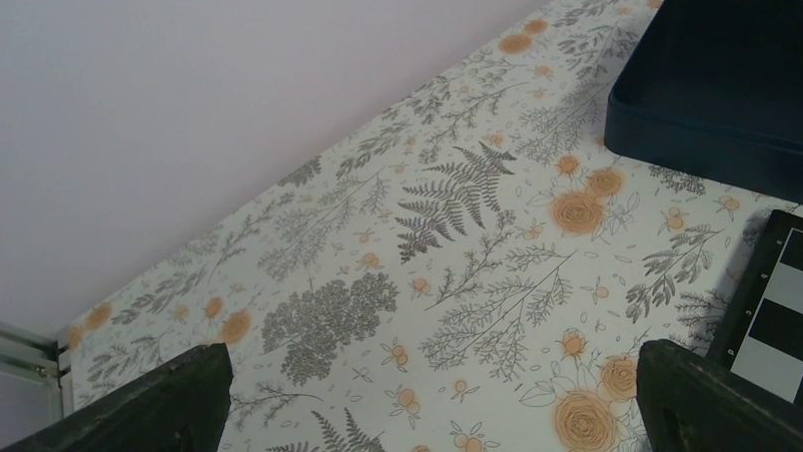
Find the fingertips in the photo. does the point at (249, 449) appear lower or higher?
The point at (249, 449) is lower in the photo.
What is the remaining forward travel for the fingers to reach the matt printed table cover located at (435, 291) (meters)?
Roughly 0.239 m ahead of the tips.
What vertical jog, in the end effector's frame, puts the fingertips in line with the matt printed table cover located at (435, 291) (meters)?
Move 0.150 m down.
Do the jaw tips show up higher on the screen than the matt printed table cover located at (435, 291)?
No.
